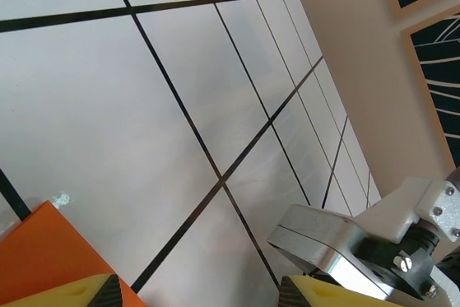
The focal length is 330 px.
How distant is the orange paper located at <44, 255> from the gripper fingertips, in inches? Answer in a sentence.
The distance separating the orange paper located at <44, 255> from the fingertips is 1.8 in.
